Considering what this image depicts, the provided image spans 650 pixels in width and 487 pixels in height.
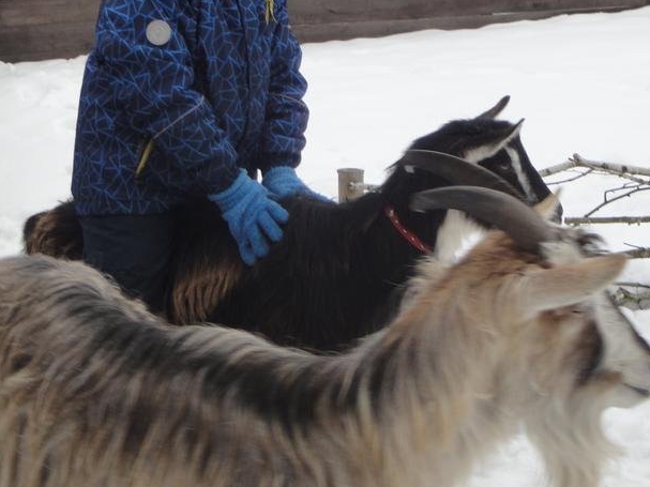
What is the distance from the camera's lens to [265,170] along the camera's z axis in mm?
3408

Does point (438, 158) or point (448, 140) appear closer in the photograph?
point (438, 158)

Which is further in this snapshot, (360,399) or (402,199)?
(402,199)

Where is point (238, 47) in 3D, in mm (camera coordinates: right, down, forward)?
(-260, -587, 3024)

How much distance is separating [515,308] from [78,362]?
93 cm

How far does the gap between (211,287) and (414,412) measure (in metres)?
1.30

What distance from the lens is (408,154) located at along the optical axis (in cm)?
269

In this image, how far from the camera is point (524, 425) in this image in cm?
213

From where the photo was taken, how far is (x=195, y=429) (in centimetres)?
204

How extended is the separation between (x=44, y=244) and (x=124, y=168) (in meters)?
0.58

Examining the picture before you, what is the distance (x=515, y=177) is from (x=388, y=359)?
49.3 inches

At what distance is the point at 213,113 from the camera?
291 cm

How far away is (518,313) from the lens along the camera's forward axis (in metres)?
1.95

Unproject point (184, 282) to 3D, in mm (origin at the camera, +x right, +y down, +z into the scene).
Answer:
(-435, 119, 3158)

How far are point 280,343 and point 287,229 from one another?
351mm

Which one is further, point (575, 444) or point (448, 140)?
point (448, 140)

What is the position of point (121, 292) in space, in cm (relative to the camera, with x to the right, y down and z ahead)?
(-55, 13, 275)

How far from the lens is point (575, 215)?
5502 mm

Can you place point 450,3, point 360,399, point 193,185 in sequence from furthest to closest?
point 450,3 → point 193,185 → point 360,399

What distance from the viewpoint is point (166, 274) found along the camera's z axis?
3.17 m

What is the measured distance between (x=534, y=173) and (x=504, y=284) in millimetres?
1281

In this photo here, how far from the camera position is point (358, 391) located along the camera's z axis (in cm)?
201

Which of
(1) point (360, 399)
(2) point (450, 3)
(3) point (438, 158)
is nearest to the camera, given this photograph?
(1) point (360, 399)
